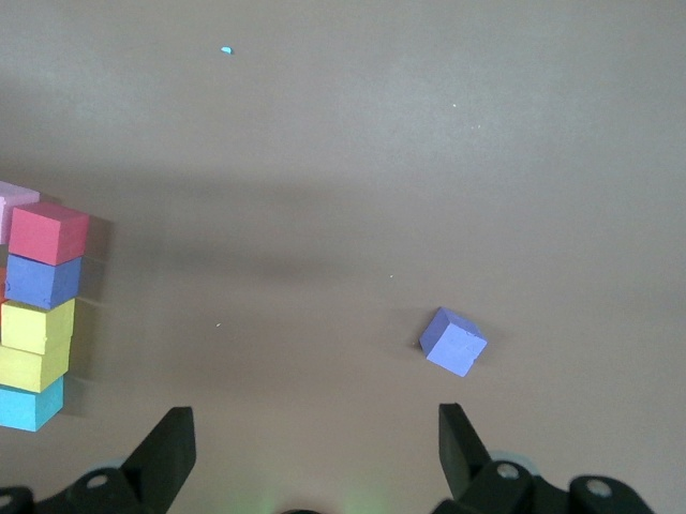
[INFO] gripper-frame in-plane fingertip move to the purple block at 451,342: 15 cm right, then 9 cm down
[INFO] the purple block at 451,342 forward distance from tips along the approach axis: 36 cm
